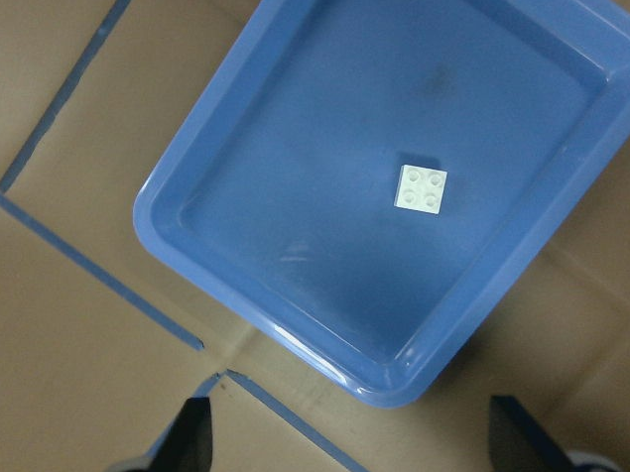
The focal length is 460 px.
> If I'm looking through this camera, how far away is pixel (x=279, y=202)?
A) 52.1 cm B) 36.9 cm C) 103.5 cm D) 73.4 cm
B
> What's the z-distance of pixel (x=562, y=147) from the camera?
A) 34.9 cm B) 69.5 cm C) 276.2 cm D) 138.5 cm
A
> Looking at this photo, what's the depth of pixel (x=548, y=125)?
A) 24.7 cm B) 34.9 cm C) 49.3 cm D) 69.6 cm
B
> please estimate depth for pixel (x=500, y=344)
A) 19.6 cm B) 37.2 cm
B
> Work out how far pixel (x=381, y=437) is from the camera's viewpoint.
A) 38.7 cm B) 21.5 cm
A
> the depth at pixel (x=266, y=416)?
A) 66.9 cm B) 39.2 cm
B
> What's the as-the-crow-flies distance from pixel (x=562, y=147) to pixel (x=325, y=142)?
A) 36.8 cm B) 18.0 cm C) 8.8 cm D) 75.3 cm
B
